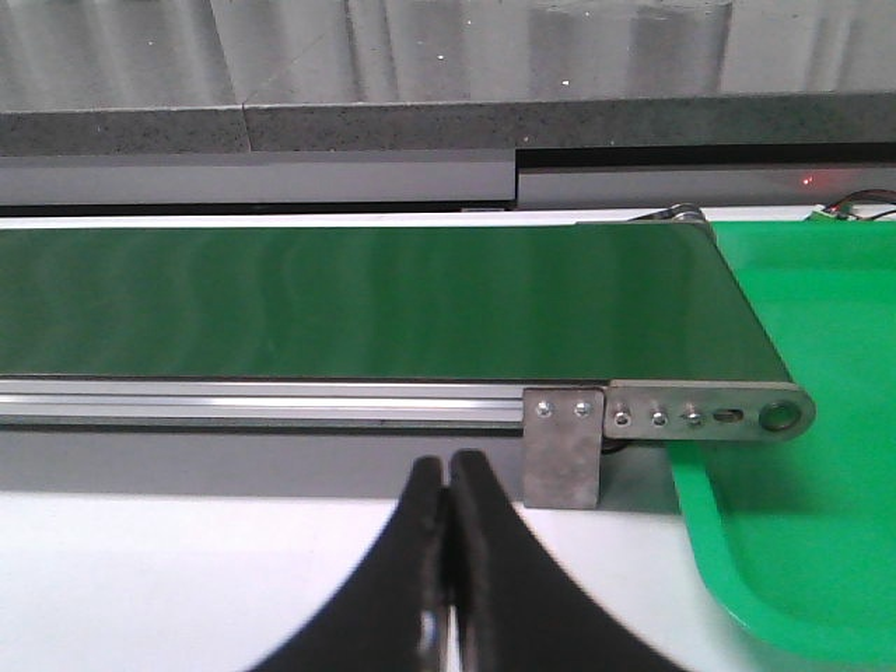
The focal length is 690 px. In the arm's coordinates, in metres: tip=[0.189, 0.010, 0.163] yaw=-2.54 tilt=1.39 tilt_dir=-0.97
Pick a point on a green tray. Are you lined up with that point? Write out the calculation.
Green tray: pixel (791, 521)
Where the gripper would land if it went straight down: below the image
Gap right in the image ≈ 0.143 m
Gap up in the image ≈ 0.129 m
Image right, in the arm's axes = (cos(yaw), sin(yaw)) = (cos(-2.54), sin(-2.54)) = (-0.824, -0.566)
Image up, in the arm's axes = (-sin(yaw), cos(yaw)) = (0.566, -0.824)
Move = gap right · image right + gap up · image up = 0.143 · (-0.824, -0.566) + 0.129 · (0.566, -0.824) = (-0.045, -0.187) m
Goal = tip + move = (0.189, 0.010) + (-0.045, -0.187) = (0.144, -0.177) m
Length of the move = √((-0.045)² + (-0.187)²) = 0.192 m
Lined up (within 0.02 m)? 0.192 ≥ 0.02, so no
